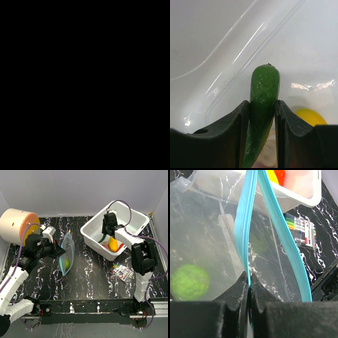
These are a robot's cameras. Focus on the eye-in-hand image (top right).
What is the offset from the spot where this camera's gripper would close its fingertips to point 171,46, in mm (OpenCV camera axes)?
(-89, -55, 10)

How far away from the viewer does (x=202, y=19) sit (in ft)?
0.518

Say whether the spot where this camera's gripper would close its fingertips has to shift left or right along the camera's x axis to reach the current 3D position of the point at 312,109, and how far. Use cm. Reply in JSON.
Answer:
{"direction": "right", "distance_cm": 8.1}

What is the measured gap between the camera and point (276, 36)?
23.3 centimetres

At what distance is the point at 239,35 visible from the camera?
0.799 feet

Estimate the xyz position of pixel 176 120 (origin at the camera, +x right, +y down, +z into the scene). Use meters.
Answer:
(-0.127, 0.060, 0.263)

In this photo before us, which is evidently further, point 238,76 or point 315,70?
point 238,76

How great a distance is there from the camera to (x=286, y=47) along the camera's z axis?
0.754ft

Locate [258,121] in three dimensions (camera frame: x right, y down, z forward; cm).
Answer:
(0.4, 3.4, 13.7)

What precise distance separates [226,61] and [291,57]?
4.03 inches

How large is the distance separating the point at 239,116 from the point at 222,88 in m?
0.155

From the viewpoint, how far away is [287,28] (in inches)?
9.03

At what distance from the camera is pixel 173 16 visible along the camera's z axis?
136 millimetres

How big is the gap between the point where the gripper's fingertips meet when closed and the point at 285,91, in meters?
0.091

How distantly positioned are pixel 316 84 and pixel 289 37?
82 mm

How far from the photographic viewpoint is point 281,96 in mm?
232

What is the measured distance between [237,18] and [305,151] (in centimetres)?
20.0

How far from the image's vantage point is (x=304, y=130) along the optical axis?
0.073 meters

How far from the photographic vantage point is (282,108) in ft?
0.369

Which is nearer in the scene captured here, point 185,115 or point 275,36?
point 275,36

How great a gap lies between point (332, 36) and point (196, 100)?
235 mm

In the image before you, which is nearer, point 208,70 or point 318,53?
point 318,53

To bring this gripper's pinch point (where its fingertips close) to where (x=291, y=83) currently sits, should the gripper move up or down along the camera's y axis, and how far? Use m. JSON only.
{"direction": "up", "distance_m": 0.020}

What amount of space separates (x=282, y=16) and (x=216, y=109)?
0.588ft

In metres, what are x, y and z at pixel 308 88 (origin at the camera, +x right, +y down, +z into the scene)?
(0.084, 0.007, 0.224)
